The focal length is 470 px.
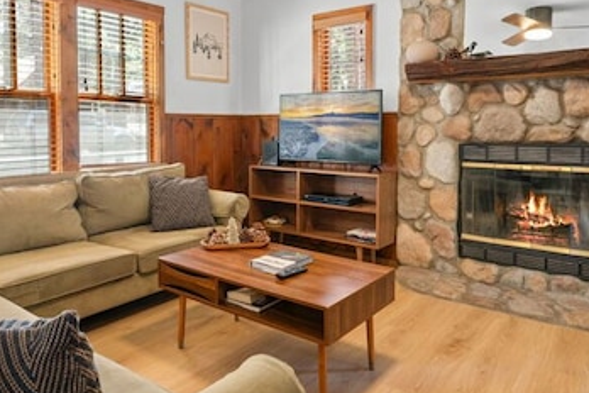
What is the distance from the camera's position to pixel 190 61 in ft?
13.9

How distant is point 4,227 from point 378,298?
82.7 inches

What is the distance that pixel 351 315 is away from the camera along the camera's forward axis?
2.08 metres

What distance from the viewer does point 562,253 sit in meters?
3.19

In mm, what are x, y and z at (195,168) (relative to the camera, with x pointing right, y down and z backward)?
(-939, -285, -4423)

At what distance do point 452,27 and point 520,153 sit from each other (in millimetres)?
1063

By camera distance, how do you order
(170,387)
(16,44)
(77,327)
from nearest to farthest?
(77,327)
(170,387)
(16,44)

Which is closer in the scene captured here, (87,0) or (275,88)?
(87,0)

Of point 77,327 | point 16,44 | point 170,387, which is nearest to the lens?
point 77,327

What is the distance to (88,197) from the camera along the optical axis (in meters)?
3.15

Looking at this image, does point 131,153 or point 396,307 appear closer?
point 396,307

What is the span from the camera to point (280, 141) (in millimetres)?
4215

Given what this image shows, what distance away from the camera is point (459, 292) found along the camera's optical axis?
3331 millimetres

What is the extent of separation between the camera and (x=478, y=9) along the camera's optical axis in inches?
129

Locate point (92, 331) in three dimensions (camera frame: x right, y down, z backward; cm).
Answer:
(-116, 75, -279)

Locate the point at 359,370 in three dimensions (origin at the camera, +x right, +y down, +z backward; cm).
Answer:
(32, 82, -239)

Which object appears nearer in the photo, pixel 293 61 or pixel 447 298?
pixel 447 298

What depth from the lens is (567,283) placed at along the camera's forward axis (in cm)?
318

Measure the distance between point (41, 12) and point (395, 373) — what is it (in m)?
3.26

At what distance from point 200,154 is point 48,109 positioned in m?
1.44

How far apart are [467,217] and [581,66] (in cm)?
130

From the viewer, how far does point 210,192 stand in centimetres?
364

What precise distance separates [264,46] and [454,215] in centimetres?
242
